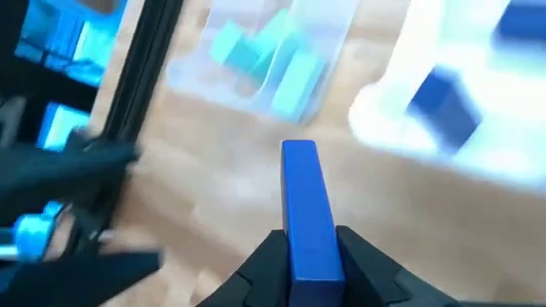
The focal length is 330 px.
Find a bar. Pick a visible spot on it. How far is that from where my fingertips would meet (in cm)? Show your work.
Where the fingertips would meet: pixel (309, 243), depth: about 10.9 cm
Bar: pixel (309, 231), depth: about 9.8 cm
Forward = object depth - fingertip depth = 9.8 - 10.9 = -1.1 cm
Right of the fingertips: about -0.1 cm
Down from the fingertips: about -0.5 cm
Total distance = sqrt(forward^2 + right^2 + down^2) = sqrt((-1.1)^2 + (-0.1)^2 + (-0.5)^2) = 1.2 cm
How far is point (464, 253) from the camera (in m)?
0.22
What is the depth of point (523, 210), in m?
0.20
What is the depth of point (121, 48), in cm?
56.1
